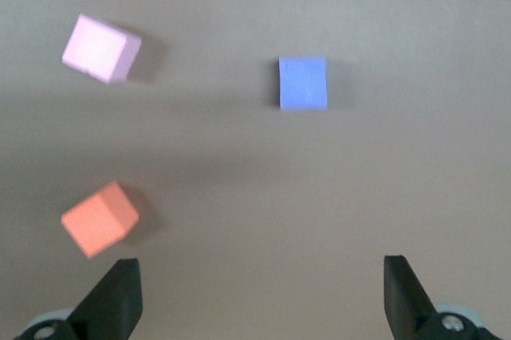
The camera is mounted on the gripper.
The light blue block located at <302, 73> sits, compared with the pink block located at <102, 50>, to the right in the photo.
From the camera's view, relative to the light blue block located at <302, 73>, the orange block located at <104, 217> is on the left.
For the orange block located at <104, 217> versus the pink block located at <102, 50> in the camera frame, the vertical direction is down.
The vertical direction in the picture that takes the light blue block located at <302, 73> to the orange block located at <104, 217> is down.
